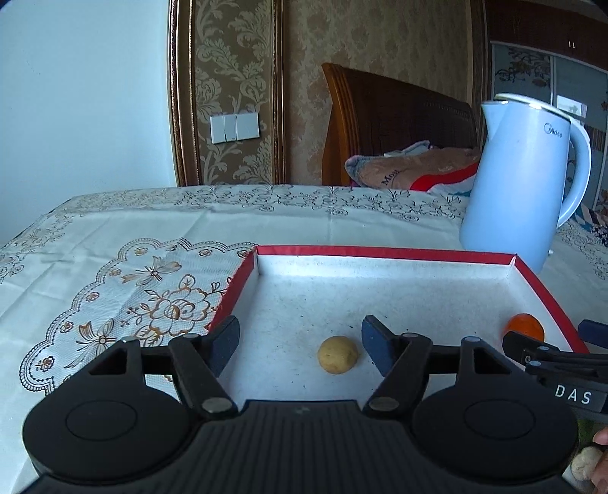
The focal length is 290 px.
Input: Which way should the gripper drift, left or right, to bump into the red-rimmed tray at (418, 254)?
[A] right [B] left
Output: A
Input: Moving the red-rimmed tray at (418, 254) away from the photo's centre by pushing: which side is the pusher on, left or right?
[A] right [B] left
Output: B
